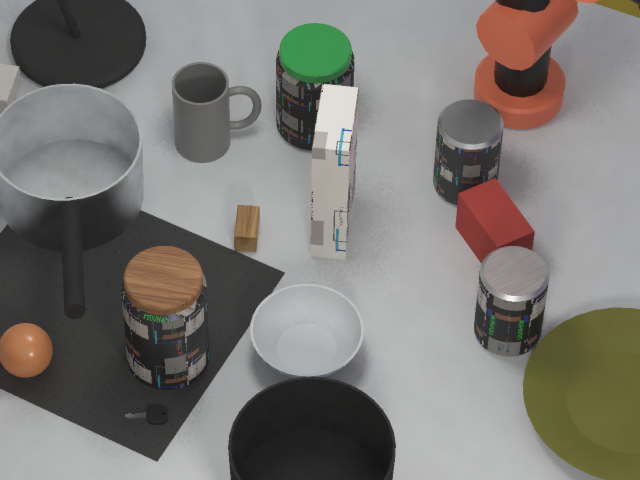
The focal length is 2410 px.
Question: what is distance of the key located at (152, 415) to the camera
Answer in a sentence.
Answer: The camera depth at the key located at (152, 415) is 2.56 meters.

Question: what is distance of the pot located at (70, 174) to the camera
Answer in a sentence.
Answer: The camera depth at the pot located at (70, 174) is 2.76 meters.

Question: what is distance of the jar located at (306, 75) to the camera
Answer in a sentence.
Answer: The camera depth at the jar located at (306, 75) is 2.69 meters.

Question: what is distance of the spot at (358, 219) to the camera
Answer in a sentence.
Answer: The camera depth at the spot at (358, 219) is 2.73 meters.

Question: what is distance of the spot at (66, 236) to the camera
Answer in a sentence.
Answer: The camera depth at the spot at (66, 236) is 2.58 meters.

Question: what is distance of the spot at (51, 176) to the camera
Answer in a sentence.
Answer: The camera depth at the spot at (51, 176) is 2.76 meters.

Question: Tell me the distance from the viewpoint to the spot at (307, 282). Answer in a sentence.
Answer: From where the picture was taken, the spot at (307, 282) is about 2.68 meters away.

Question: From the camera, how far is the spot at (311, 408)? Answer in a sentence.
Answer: The estimated depth of the spot at (311, 408) from the camera is 2.53 meters.

